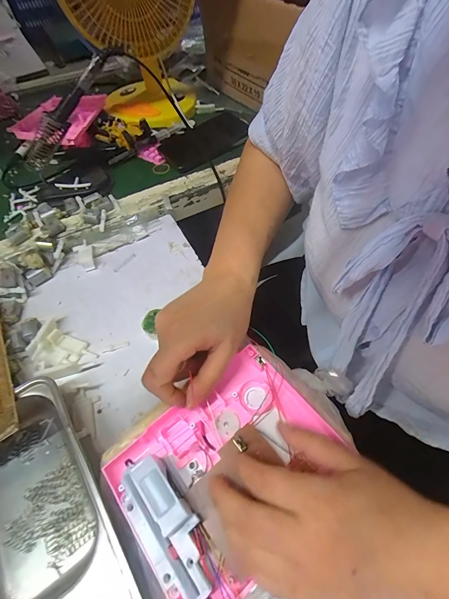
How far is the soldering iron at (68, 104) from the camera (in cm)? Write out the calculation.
Edge pixels: (98, 53), (34, 167)
Real size parallel to the image plane ≈ 18.2 cm
Size in the image = sqrt((98 - 34)^2 + (167 - 53)^2) = 131 px
Focal length ≈ 310 px
Depth = focal length * real size / size in the image = 310 * 18.2 / 131 = 43.1 cm
